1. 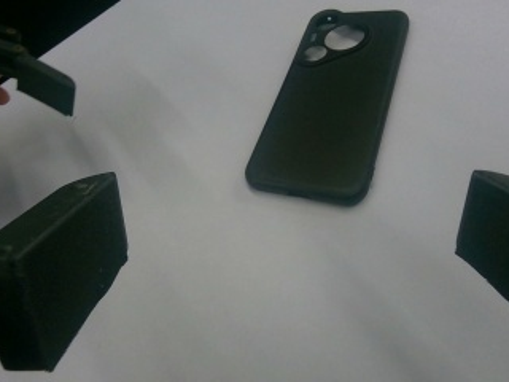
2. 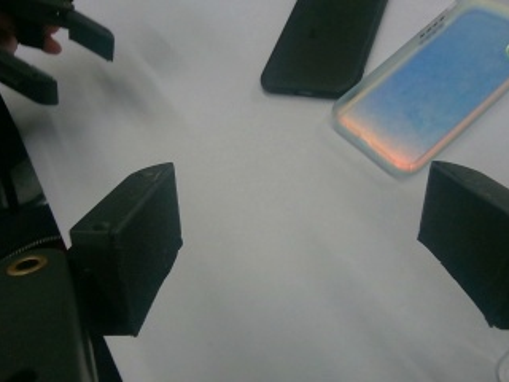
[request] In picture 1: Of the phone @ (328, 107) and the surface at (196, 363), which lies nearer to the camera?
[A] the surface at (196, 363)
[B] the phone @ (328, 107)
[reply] [A] the surface at (196, 363)
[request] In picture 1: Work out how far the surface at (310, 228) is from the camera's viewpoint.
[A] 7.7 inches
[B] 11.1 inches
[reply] [A] 7.7 inches
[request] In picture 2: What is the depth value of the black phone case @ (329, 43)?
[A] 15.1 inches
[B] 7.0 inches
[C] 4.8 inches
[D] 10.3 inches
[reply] [D] 10.3 inches
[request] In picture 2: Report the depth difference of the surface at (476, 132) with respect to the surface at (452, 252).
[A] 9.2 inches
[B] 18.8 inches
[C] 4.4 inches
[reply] [C] 4.4 inches
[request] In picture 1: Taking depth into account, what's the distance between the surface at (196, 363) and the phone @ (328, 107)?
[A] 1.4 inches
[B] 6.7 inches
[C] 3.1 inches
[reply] [B] 6.7 inches
